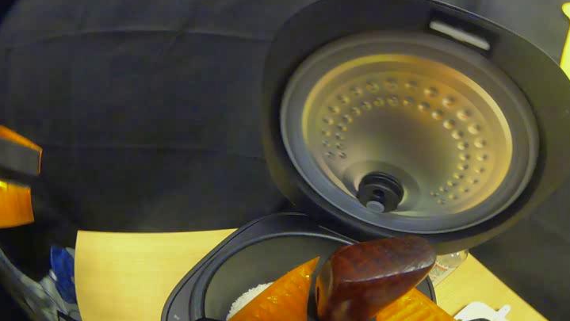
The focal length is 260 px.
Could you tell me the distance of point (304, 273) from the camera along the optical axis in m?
0.125

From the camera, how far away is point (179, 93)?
2.455 ft

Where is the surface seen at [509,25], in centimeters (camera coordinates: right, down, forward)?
(56.2, -41.8, 37.6)

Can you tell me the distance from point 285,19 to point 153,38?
1.402 ft

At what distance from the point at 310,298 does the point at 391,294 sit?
0.042 m

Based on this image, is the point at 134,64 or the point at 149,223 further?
the point at 149,223

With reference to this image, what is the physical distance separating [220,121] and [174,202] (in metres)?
0.424

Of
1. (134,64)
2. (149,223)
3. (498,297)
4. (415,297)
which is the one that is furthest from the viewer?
(149,223)

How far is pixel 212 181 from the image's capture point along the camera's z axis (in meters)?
0.949

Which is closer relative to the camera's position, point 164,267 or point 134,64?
point 164,267

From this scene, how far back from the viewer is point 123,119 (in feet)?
2.394

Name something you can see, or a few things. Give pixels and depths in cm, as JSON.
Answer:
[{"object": "wooden spoon", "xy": [365, 285], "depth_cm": 7.1}]

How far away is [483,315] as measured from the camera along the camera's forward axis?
261 mm

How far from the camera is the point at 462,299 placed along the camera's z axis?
31.6 cm

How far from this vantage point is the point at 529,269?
34.4cm

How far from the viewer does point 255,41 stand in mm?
719

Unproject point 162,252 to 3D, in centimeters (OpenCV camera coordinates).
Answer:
(-24.9, 19.9, 42.9)
